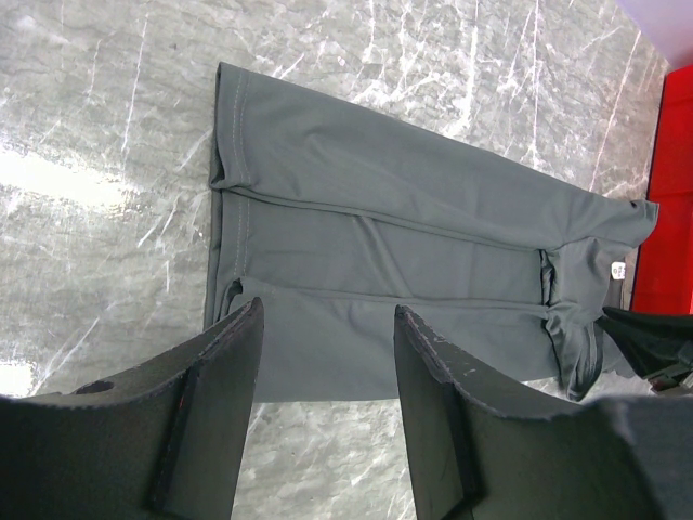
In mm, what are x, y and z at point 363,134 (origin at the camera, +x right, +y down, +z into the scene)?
(15, -104, 343)

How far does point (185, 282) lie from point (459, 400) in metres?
0.243

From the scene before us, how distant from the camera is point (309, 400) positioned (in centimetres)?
33.3

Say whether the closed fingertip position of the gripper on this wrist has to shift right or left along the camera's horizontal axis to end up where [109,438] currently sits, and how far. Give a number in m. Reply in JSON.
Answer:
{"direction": "left", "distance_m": 0.025}

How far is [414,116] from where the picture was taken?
38.1cm

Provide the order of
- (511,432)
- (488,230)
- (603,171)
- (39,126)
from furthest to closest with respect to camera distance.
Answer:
(603,171), (488,230), (39,126), (511,432)

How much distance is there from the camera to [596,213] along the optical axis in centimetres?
52.0

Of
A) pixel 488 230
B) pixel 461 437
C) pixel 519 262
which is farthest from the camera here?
pixel 519 262

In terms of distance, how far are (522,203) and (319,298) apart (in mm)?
267

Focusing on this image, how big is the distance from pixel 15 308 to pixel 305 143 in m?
0.209

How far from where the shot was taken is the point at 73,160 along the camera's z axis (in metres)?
0.245

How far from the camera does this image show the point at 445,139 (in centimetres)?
39.2

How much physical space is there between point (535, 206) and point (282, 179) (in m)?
0.307

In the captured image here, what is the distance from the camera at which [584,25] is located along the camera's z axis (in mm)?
522

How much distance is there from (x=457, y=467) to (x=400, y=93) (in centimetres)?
35.5

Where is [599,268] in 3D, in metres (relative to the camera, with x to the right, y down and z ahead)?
(0.328, 0.007, 0.541)

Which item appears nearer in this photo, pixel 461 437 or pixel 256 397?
pixel 461 437

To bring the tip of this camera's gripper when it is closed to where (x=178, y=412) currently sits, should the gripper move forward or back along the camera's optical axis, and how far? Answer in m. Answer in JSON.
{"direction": "back", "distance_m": 0.072}

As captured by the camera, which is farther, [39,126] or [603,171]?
[603,171]

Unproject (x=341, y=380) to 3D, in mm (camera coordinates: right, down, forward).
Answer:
(-2, 95, 343)

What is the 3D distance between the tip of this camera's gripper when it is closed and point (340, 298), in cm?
18.9

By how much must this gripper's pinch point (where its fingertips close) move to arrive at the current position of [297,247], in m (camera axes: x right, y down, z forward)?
(-0.030, -0.029, 0.171)

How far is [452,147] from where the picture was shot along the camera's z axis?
1.302 ft

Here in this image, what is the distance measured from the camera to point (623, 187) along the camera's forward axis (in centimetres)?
58.7

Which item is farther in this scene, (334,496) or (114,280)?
(334,496)

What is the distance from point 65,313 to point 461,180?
33.9 cm

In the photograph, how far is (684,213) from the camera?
568mm
